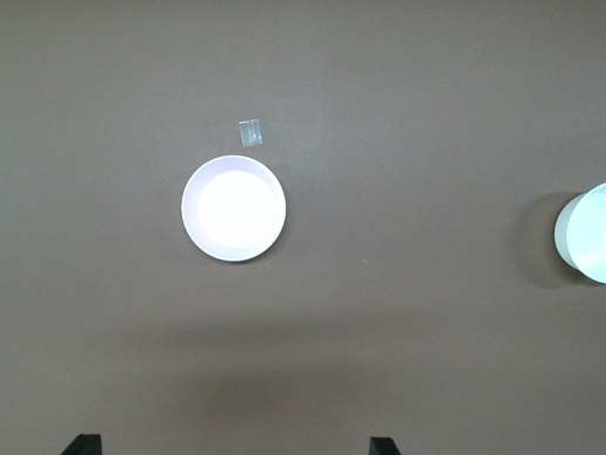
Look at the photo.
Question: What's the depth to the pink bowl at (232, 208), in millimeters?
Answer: 554 mm

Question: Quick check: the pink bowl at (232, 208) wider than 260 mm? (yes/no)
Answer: no

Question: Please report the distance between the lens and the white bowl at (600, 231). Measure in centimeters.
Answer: 54.3 cm

